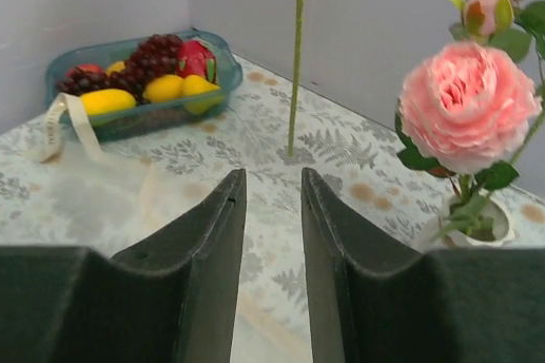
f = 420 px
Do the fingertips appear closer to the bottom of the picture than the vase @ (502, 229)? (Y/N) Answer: N
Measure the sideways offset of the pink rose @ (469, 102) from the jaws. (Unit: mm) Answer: 106 mm right
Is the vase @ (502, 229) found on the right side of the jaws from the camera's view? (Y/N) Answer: Y
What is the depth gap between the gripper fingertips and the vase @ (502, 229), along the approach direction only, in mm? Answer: 96 mm
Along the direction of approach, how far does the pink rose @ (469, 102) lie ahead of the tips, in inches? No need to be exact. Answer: 3 in
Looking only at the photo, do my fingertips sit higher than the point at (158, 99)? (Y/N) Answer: N
